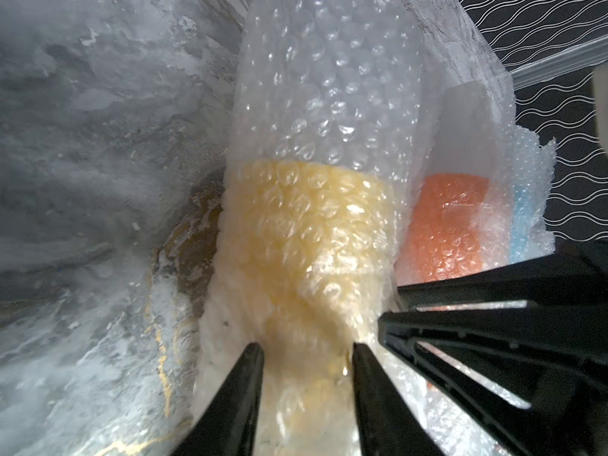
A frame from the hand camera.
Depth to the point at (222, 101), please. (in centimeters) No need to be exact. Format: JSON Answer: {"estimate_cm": 15}
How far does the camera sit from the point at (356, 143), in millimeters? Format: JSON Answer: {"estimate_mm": 104}
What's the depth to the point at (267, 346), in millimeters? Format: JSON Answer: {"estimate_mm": 95}
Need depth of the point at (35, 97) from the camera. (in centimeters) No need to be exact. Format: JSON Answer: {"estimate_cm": 11}
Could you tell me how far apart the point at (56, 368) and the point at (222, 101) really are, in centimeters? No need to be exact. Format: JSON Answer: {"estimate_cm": 14}
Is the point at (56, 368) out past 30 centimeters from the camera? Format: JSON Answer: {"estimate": false}
